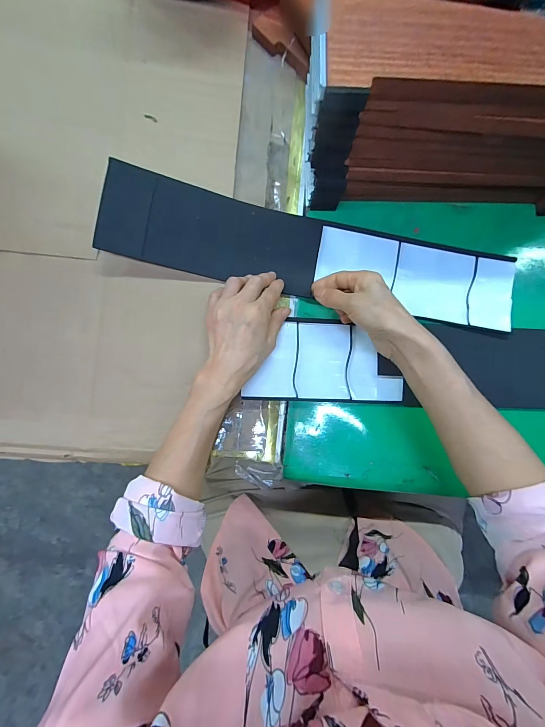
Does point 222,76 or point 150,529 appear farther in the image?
point 222,76

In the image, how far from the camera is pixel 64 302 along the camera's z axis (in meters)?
0.353

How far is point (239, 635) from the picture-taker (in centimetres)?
20.9

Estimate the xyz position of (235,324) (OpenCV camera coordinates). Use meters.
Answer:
(-0.038, -0.040, 0.318)

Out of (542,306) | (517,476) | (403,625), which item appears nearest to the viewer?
(403,625)

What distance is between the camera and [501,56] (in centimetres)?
23.5

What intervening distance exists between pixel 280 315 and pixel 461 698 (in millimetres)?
309

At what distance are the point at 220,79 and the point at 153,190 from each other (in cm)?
18.0

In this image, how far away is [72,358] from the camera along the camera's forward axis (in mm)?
352

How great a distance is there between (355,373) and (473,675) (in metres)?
0.260

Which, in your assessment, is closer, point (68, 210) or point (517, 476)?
point (517, 476)

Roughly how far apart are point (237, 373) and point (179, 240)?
0.171 metres

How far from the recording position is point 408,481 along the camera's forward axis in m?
0.375

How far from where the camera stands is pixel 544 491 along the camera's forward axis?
0.826 ft

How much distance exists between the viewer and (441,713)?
0.426 feet

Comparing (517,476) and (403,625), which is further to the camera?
(517,476)

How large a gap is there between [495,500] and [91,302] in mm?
442

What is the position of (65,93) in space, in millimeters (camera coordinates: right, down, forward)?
(-236, -307, 361)

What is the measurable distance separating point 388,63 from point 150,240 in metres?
0.260

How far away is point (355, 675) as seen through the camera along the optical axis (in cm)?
18.0

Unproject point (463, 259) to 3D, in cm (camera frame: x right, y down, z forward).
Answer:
(23.6, -12.9, 39.3)

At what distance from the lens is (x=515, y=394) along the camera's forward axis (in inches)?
31.67

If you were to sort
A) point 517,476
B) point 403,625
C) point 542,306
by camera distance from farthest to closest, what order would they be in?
point 542,306 > point 517,476 > point 403,625
